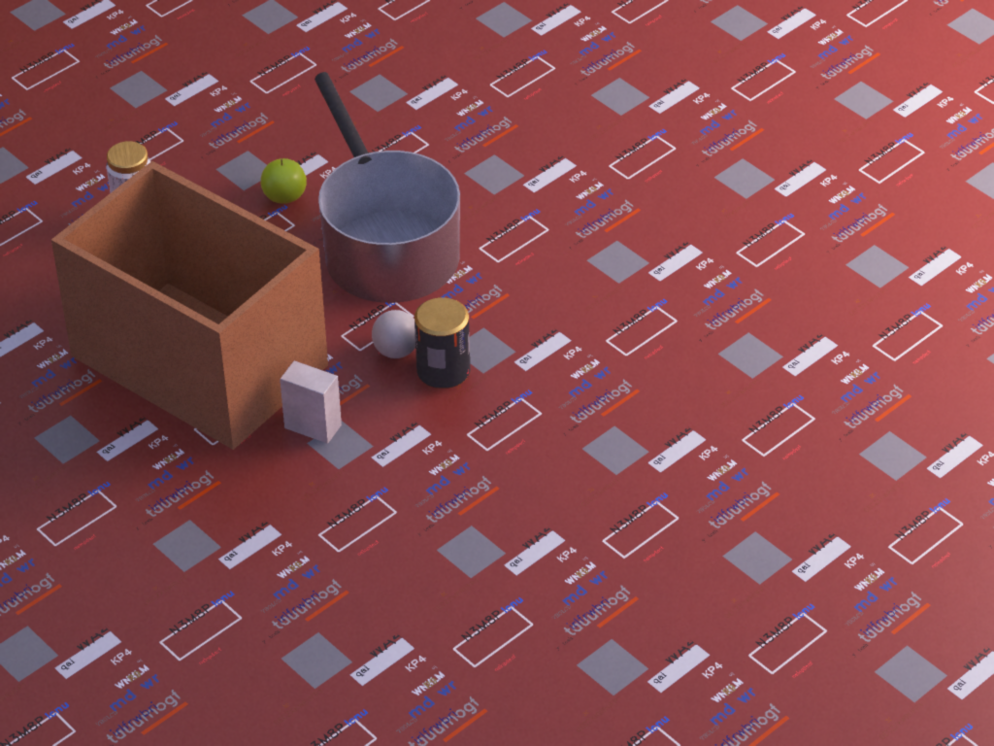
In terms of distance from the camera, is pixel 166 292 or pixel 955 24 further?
pixel 955 24

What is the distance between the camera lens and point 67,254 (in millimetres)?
3715

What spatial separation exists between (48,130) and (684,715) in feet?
4.749

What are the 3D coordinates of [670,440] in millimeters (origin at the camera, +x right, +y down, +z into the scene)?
(234, 91, 3747)

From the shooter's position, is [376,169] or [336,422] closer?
[336,422]

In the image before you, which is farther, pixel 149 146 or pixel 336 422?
pixel 149 146

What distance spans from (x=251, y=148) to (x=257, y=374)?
1.916 feet

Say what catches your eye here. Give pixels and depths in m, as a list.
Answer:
- pot (387, 218): 4.063 m
- can (442, 343): 3.753 m

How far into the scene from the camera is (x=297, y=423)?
12.306 feet

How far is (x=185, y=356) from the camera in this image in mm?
3677

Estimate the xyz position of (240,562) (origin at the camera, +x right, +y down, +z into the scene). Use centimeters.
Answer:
(-33.3, 24.6, 360.4)

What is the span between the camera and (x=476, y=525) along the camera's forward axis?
364.4 cm

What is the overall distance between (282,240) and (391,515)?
399mm

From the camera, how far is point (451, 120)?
13.852 feet

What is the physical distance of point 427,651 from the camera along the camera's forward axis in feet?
11.471

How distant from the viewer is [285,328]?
3.720 metres

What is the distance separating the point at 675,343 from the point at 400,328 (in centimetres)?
38.6

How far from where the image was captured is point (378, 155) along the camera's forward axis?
400.0cm
